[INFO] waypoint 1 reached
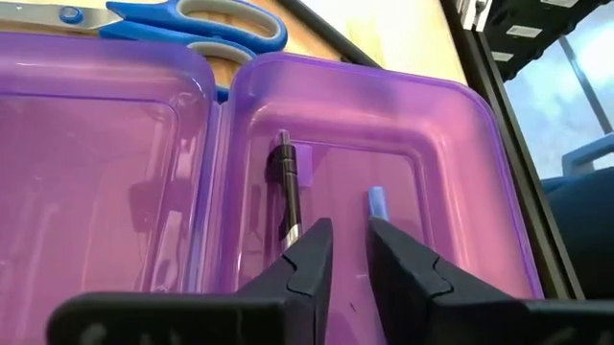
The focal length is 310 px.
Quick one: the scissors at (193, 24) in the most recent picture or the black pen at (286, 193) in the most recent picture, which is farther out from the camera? The scissors
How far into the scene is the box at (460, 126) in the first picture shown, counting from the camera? ~0.190 m
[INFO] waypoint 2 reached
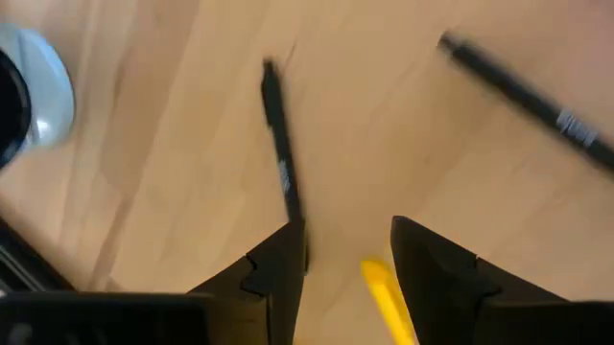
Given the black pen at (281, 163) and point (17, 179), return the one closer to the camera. The black pen at (281, 163)
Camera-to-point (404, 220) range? ~0.100 m
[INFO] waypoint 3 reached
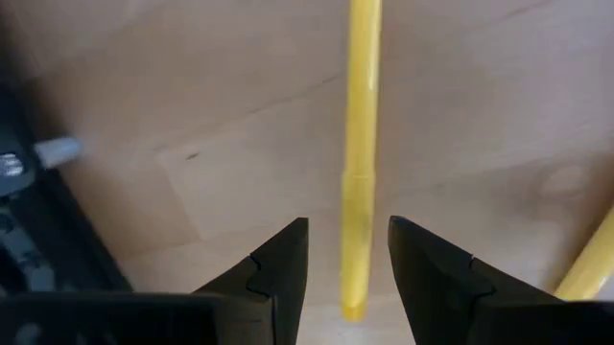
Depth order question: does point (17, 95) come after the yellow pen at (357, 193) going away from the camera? Yes
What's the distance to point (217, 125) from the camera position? ~0.123 m
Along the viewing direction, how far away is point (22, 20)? ~0.123 m
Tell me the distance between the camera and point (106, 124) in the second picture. ~0.273 m
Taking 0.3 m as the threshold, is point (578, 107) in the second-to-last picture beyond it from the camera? No
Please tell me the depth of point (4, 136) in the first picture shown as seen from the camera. ~0.149 m
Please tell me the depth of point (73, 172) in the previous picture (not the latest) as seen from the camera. ~0.305 m
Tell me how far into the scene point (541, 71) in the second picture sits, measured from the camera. ~0.152 m
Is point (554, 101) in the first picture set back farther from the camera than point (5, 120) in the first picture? Yes
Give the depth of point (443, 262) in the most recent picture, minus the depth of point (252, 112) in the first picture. -0.108 m
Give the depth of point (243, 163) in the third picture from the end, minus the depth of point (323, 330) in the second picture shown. -0.065 m
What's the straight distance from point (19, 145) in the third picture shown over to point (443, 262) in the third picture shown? ~0.163 m
